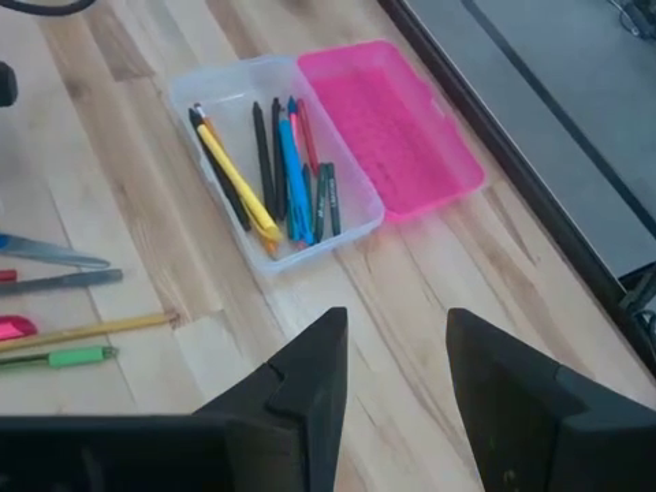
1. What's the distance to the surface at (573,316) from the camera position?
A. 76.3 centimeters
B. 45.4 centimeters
B
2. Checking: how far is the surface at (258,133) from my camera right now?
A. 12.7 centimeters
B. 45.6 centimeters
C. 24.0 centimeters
B
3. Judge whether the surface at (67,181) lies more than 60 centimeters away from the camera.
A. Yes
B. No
B
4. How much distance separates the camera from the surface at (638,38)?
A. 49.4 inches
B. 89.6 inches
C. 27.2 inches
B
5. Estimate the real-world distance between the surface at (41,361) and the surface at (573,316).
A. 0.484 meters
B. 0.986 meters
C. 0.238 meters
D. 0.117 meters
A
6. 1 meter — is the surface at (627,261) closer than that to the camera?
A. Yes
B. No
B
